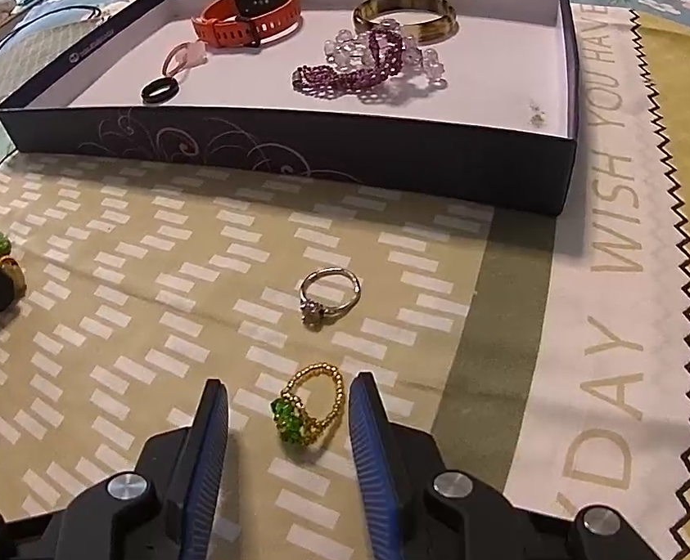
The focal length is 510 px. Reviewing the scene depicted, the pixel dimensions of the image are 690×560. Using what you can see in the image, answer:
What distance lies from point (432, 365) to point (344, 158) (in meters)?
0.083

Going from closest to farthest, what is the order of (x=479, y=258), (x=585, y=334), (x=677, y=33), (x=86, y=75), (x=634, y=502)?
1. (x=634, y=502)
2. (x=585, y=334)
3. (x=479, y=258)
4. (x=677, y=33)
5. (x=86, y=75)

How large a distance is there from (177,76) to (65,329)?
18.0cm

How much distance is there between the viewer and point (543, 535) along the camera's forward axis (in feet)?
0.242

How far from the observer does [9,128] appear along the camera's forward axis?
0.236m

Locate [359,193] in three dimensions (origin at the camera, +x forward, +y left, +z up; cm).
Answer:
(18.3, -0.6, 3.2)

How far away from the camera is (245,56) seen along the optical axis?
271mm

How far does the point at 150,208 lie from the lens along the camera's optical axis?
196 millimetres

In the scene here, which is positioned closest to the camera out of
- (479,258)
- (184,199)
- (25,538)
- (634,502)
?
(25,538)

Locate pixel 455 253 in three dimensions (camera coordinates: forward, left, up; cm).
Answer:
(15.9, -3.6, 0.9)

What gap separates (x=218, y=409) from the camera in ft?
0.367

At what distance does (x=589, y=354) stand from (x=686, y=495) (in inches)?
1.95

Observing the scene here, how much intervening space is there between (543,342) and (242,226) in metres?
0.111

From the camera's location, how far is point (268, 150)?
0.612ft

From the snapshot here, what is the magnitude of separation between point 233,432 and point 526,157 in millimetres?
120

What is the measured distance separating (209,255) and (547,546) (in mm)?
142

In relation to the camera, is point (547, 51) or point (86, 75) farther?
point (86, 75)

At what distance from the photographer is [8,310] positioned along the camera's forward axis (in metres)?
0.169

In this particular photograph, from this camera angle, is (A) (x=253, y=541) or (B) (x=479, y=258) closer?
(A) (x=253, y=541)

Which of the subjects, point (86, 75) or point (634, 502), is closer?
point (634, 502)

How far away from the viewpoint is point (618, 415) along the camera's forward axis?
11.5 cm

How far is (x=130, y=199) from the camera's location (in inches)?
7.95

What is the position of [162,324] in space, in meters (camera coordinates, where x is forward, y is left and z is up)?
(0.155, 0.059, -0.015)
